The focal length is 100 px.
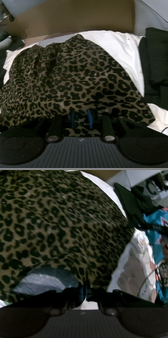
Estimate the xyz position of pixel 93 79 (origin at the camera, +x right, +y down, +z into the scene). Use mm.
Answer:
(25, -11, 251)

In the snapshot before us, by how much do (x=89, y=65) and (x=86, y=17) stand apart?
256 millimetres

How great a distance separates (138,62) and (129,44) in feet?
0.267

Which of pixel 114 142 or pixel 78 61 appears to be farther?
pixel 78 61

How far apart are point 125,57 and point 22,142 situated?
0.293 metres

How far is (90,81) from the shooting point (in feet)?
0.820

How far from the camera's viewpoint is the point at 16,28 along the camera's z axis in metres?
0.497

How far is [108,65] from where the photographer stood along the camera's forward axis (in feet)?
0.832

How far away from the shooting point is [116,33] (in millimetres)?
317

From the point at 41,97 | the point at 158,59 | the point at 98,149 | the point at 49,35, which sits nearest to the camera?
the point at 98,149

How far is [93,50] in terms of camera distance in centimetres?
28.4

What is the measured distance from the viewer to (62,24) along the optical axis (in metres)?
0.427

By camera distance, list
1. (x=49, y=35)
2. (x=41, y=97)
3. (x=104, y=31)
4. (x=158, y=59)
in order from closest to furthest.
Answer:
(x=158, y=59)
(x=41, y=97)
(x=104, y=31)
(x=49, y=35)

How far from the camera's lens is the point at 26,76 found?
0.333 metres

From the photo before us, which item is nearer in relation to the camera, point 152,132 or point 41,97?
point 152,132

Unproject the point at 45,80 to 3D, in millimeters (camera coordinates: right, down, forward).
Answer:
(-122, -12, 289)

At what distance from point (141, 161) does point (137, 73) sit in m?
0.234

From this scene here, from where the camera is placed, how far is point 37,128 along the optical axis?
6.3 centimetres

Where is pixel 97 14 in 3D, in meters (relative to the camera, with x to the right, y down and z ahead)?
(0.054, -0.289, 0.322)

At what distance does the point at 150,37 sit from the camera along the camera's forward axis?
0.238 m

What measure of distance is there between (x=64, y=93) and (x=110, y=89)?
117mm

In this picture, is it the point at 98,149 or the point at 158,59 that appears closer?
the point at 98,149

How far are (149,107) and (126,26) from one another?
1.084 feet
